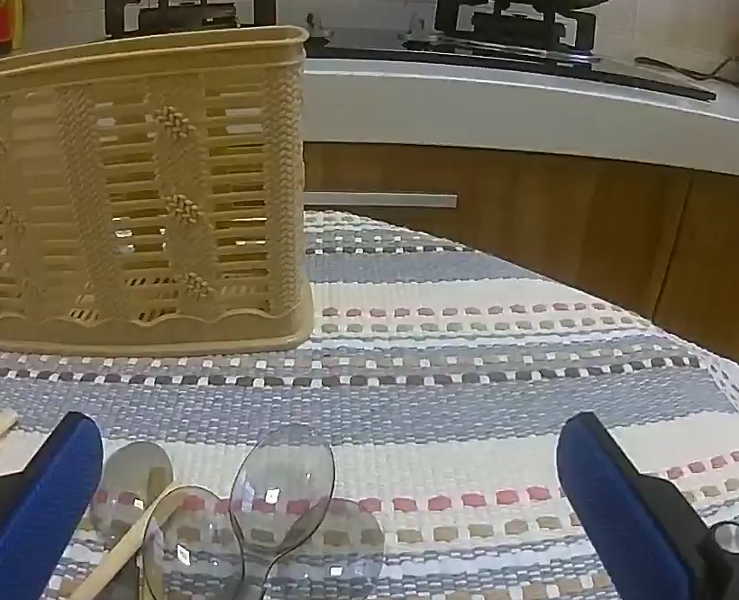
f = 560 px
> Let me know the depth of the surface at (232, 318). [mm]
260
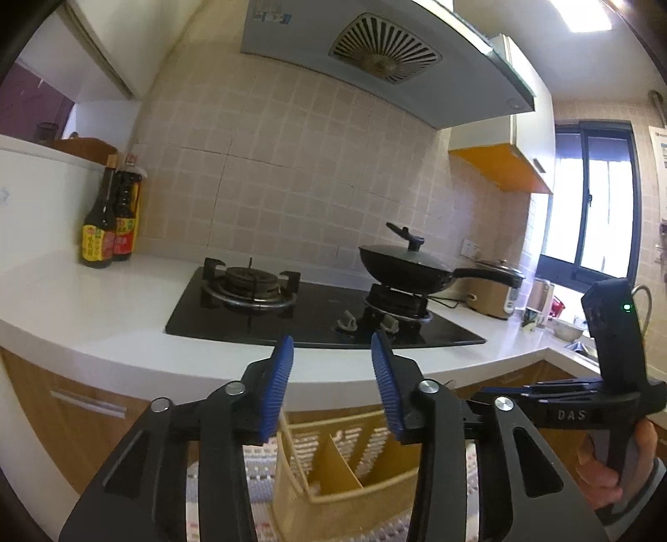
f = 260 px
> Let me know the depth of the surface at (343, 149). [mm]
843
